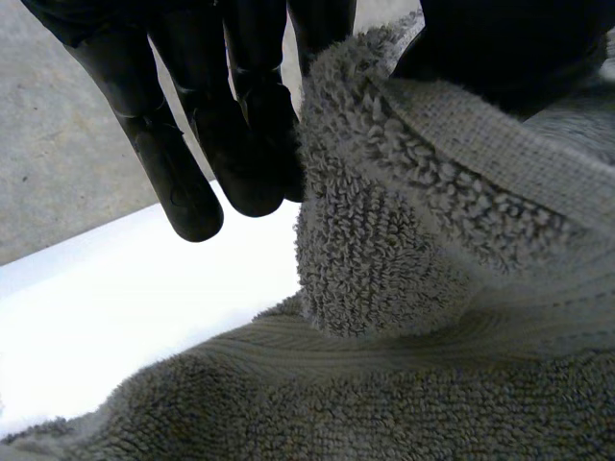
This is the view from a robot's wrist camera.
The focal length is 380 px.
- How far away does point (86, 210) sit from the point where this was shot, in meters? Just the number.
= 0.570
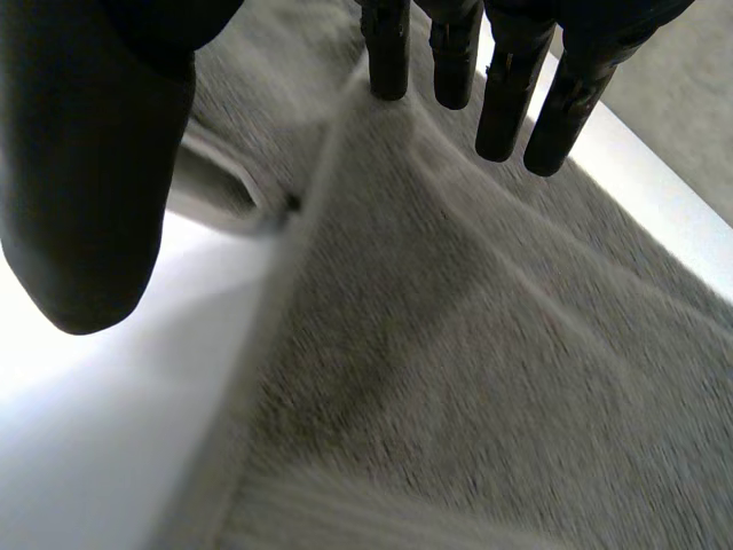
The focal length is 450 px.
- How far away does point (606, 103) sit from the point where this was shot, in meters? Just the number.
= 0.598
